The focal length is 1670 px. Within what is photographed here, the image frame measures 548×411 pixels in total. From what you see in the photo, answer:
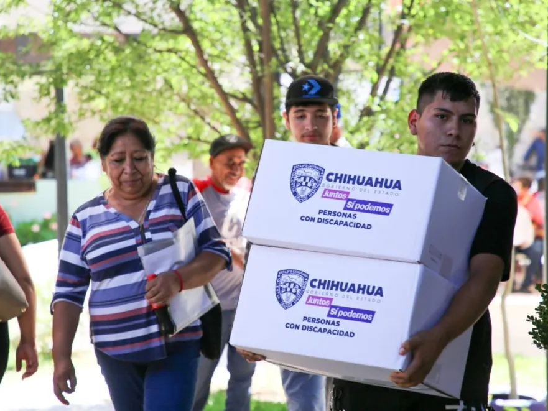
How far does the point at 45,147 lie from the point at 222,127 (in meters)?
21.6

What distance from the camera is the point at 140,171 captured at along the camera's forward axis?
23.0ft

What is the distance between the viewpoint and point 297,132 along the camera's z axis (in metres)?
8.28

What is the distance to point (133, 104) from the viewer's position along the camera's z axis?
44.3 feet

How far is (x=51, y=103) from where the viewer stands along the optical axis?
13.7m

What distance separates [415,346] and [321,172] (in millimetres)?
643

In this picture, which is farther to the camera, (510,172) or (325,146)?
(510,172)

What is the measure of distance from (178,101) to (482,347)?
30.3 feet

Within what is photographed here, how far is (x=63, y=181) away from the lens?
614 inches

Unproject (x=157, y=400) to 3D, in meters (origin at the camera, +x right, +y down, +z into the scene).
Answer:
(-0.47, 0.79, 6.78)

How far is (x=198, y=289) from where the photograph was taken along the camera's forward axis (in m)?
7.09

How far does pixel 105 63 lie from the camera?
1329 centimetres

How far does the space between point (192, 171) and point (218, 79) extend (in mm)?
10145

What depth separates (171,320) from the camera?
675 cm

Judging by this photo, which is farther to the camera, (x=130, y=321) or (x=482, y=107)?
(x=482, y=107)

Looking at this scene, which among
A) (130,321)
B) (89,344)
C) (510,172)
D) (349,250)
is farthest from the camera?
(510,172)

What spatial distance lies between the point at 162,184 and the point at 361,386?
6.82 ft

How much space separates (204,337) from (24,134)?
8.77 meters

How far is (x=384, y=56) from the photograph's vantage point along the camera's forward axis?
13473 mm

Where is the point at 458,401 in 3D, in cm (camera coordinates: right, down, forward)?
(57, 61, 515)

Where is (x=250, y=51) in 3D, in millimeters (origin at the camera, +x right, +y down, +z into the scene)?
(-181, -1212, 13090)

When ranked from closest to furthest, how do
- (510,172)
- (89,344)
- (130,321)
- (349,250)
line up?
(349,250) → (130,321) → (89,344) → (510,172)

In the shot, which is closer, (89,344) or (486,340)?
(486,340)
